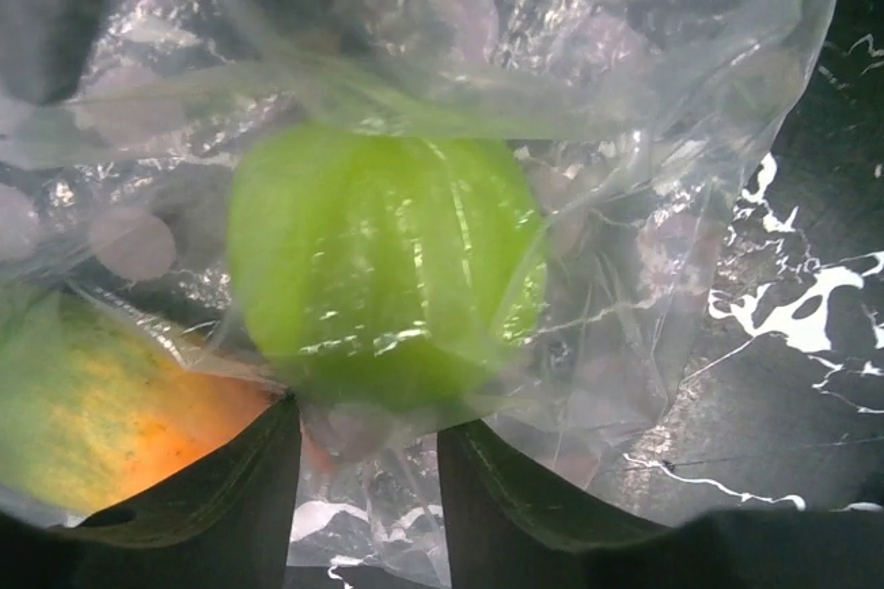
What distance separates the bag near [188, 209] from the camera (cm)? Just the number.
18.0
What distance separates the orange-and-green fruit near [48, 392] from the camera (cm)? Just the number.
17.1
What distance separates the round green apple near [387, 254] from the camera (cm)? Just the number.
12.3
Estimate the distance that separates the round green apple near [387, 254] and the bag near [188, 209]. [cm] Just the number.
8.5
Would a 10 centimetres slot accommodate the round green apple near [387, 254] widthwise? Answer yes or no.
yes
